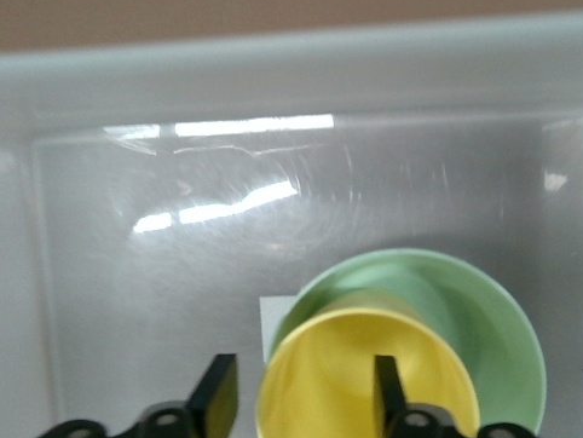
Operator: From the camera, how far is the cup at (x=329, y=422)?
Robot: 194 millimetres
